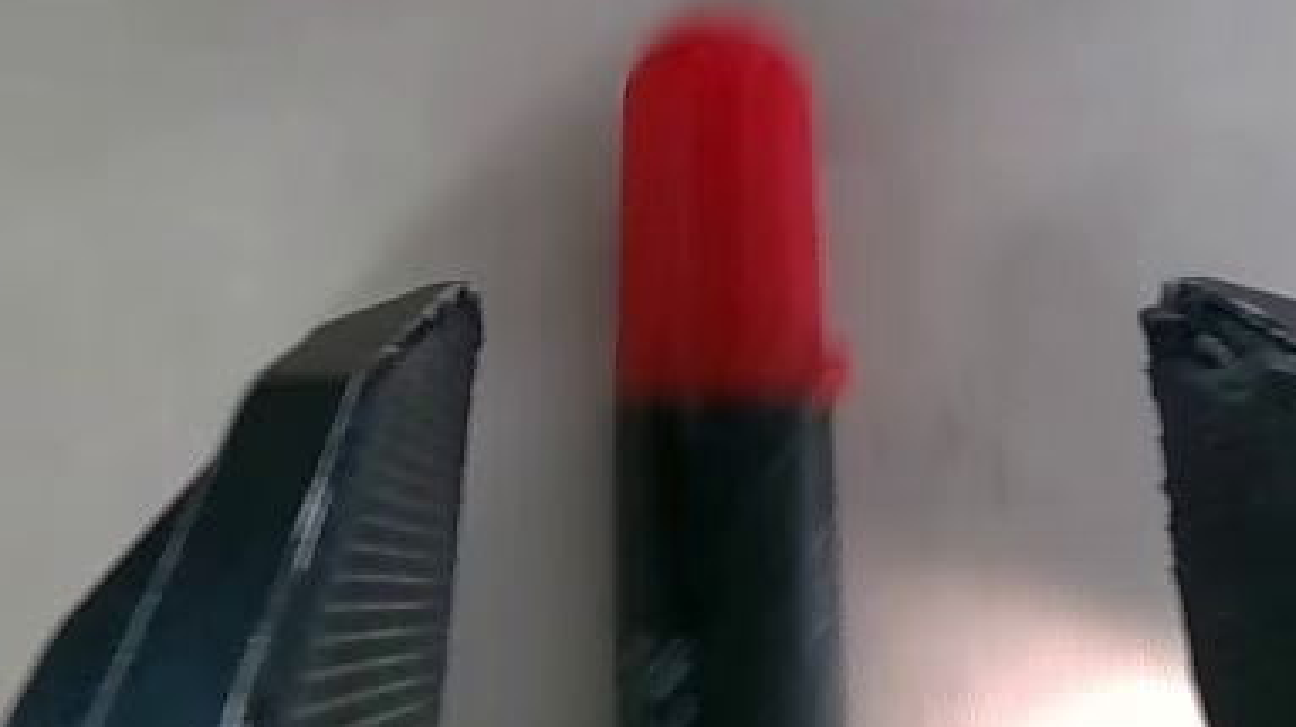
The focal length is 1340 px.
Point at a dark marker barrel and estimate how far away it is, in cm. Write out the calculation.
Location: (729, 681)
Edges: (618, 520), (835, 518)
Span in the image = sqrt((835 - 618)^2 + (520 - 518)^2) = 217 px
Physical span ≈ 1.7 cm
Depth = focal length * physical span / span in the image = 1340 * 1.7 / 217 = 10.5 cm
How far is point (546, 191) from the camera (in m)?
0.120
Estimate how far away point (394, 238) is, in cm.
11.8
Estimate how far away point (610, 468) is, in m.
0.113
